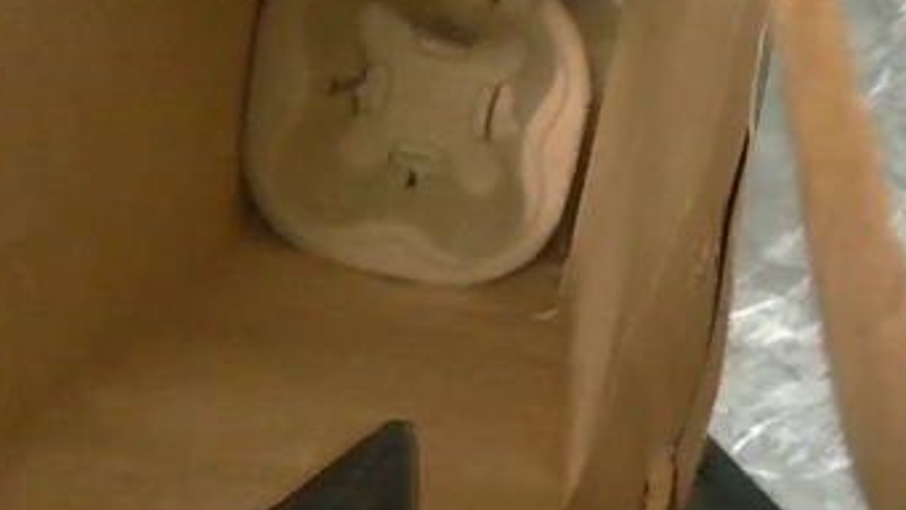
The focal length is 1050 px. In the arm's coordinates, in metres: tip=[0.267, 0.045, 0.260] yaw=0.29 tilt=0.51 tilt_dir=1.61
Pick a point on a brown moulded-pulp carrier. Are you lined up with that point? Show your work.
Brown moulded-pulp carrier: at (413, 123)
Where the gripper would land: (485, 171)
Error right in the image ~ -0.020 m
Error up in the image ~ 0.013 m
Image right, in the arm's axes = (cos(yaw), sin(yaw)) = (cos(0.29), sin(0.29)) = (0.958, 0.286)
Image up, in the arm's axes = (-sin(yaw), cos(yaw)) = (-0.286, 0.958)
Move = error right * image right + error up * image up = -0.020 * (0.958, 0.286) + 0.013 * (-0.286, 0.958) = (-0.023, 0.007) m
Goal = tip + move = (0.267, 0.045) + (-0.023, 0.007) = (0.244, 0.052) m
Length of the move = sqrt((-0.023)**2 + 0.007**2) = 0.024 m
Lined up (within 0.02 m)? 0.024 >= 0.02, so no
